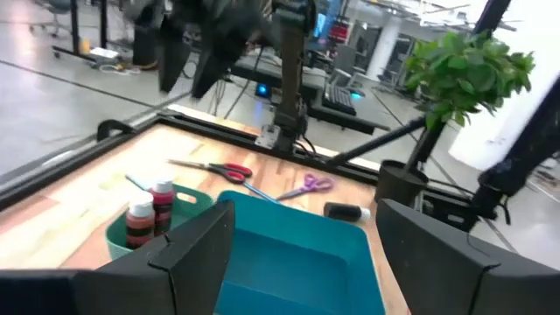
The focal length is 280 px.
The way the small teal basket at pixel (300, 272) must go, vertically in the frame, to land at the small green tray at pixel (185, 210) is up.
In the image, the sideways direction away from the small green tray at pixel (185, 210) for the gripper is right.
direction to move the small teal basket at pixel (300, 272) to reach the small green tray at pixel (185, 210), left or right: left
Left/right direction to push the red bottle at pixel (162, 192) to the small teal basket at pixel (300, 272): right.
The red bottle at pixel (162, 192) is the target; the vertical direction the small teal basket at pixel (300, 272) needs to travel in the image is up.
